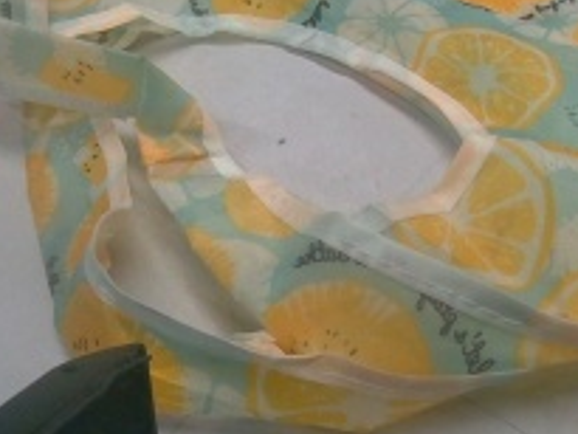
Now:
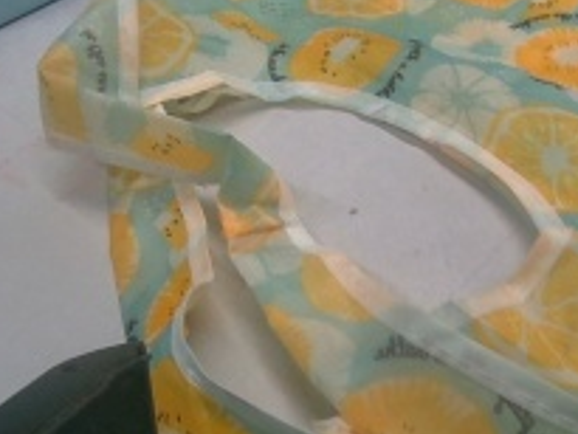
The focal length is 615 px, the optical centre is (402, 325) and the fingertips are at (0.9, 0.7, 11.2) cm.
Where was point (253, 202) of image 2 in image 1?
[174, 130]
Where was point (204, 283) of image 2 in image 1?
[121, 209]
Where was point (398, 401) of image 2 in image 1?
[320, 307]
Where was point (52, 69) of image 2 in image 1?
out of view
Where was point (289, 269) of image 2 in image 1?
[211, 192]
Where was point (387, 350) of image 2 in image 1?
[307, 257]
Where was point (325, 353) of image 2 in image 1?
[248, 269]
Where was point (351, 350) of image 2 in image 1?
[273, 263]
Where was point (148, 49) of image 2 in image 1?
out of view
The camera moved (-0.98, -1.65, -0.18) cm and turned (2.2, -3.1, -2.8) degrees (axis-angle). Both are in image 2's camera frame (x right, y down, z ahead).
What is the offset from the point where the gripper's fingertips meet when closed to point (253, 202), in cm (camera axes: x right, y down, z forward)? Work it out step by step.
Match in image 1: (174, 130)
Lens distortion: small
Corrected for the turn = (174, 130) rotated by (-2.2, 3.1, 2.8) degrees = (222, 149)
Disparity in y = 149 - 202 = -53 px
Pixels from centre = 149 - 325 = -176 px
Depth = (focal length · move down - pixels from centre · move ahead) / disparity = (615 · (-1.65) - (-176) · (-0.18)) / (-53) = (-1014.75 - 31.68) / (-53) = -1046.43 / (-53) = 19.7 cm
Right of the camera = (x - centre x) · depth / focal length = (253 - 402) · 19.7 / 615 = -4.8 cm
Down from the camera = (y - centre y) · depth / focal length = (202 - 325) · 19.7 / 615 = -3.9 cm
Offset = (right, down, depth) - fingertips = (-4.8, -3.9, 19.7) - (0.9, 0.7, 11.2) = (-5.7, -4.6, 8.5) cm
Between the fingers? no
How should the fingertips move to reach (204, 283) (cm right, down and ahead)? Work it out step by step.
Match in image 1: (121, 209)
Lens distortion: small
Corrected for the turn = (121, 209) rotated by (-2.2, 3.1, 2.8) degrees = (167, 223)
Disparity in y = 223 - 283 = -60 px
Pixels from centre = 223 - 325 = -102 px
Depth = (focal length · move down - pixels from centre · move ahead) / disparity = (615 · (-1.65) - (-102) · (-0.18)) / (-60) = (-1014.75 - 18.36) / (-60) = -1033.11 / (-60) = 17.2 cm
Right of the camera = (x - centre x) · depth / focal length = (204 - 402) · 17.2 / 615 = -5.5 cm
Down from the camera = (y - centre y) · depth / focal length = (283 - 325) · 17.2 / 615 = -1.2 cm
Offset = (right, down, depth) - fingertips = (-5.5, -1.2, 17.2) - (0.9, 0.7, 11.2) = (-6.4, -1.9, 6.0) cm
Between the fingers? no
